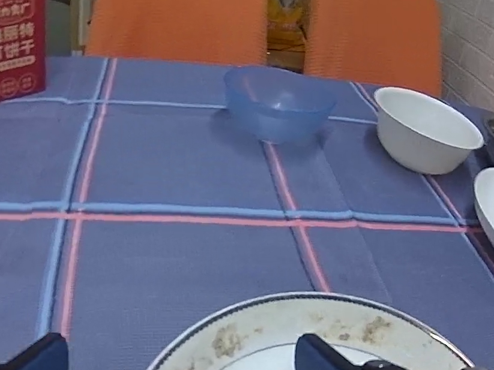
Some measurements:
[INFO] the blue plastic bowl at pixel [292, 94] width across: 0.08 m
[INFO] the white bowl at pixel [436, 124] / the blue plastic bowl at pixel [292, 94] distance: 0.15 m
